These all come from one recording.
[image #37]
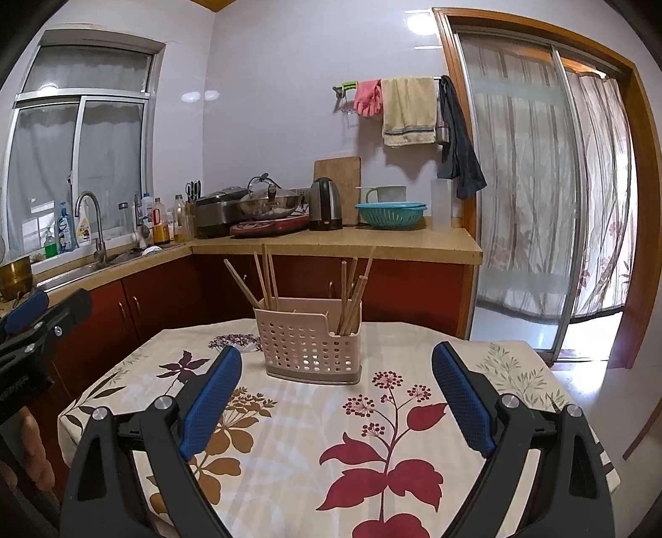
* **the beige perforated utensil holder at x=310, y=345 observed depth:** 43 cm.
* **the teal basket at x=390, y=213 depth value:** 98 cm.
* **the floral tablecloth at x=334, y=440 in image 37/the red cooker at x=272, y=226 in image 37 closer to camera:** The floral tablecloth.
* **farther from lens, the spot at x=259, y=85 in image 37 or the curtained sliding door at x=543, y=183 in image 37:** The spot at x=259, y=85 in image 37.
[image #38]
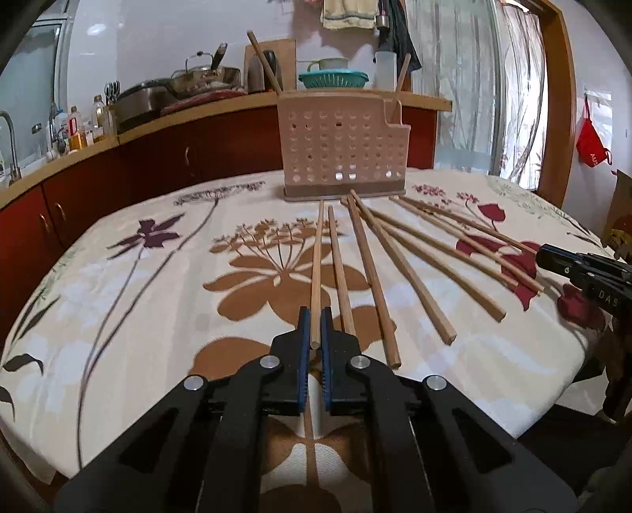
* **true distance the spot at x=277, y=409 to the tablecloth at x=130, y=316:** 17 cm.
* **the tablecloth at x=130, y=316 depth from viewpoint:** 15 cm.
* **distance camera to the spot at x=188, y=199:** 38 cm.
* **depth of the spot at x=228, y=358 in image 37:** 10 cm.
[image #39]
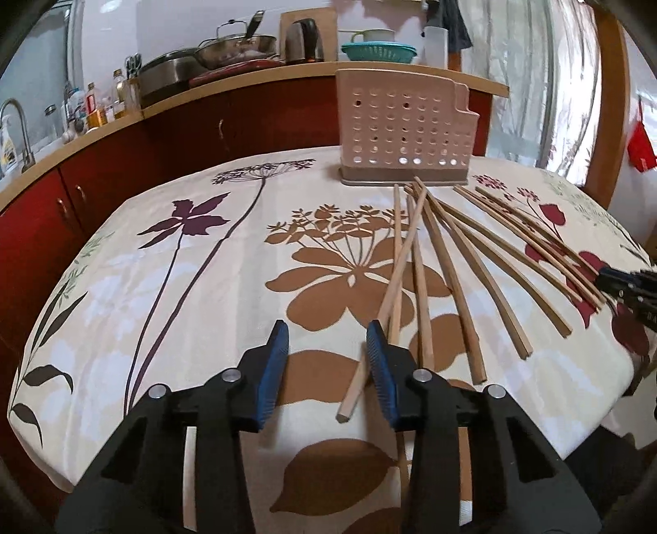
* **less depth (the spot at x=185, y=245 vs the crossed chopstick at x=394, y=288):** The crossed chopstick at x=394, y=288.
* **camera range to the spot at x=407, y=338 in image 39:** 14 cm.
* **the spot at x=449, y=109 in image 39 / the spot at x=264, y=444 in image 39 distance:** 36 cm.
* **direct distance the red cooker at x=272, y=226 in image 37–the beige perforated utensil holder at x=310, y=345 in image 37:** 69 cm.
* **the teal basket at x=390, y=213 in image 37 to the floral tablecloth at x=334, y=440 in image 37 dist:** 84 cm.
